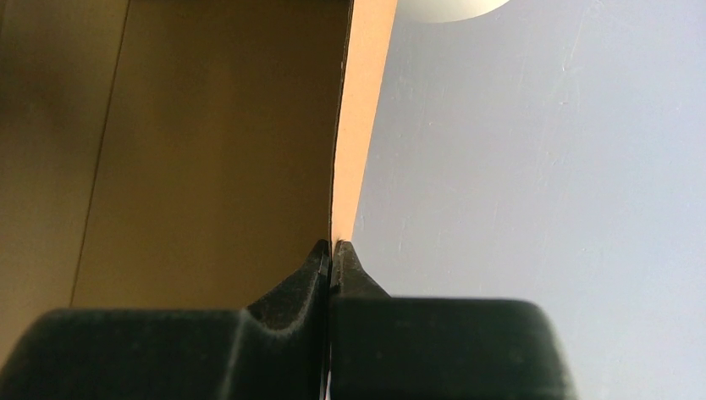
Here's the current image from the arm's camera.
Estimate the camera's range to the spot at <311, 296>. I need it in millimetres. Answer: About 85 mm
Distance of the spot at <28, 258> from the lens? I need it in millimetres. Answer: About 201 mm
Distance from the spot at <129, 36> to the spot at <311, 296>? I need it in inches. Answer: About 7.7 in
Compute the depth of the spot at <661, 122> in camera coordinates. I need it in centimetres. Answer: About 42.6 cm
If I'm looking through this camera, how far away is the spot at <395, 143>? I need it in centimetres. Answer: About 55.1 cm
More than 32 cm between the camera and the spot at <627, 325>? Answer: Yep
